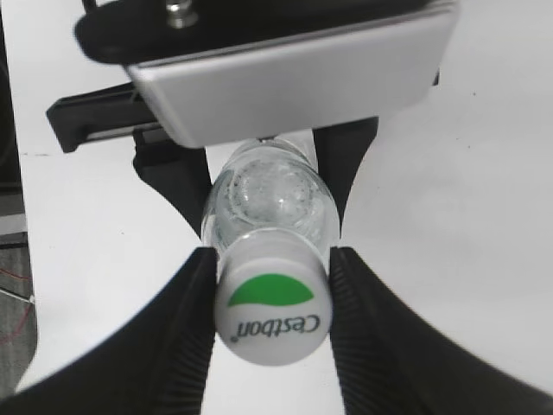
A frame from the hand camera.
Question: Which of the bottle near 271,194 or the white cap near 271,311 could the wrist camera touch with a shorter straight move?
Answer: the white cap

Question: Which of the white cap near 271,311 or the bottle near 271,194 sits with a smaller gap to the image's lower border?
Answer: the white cap

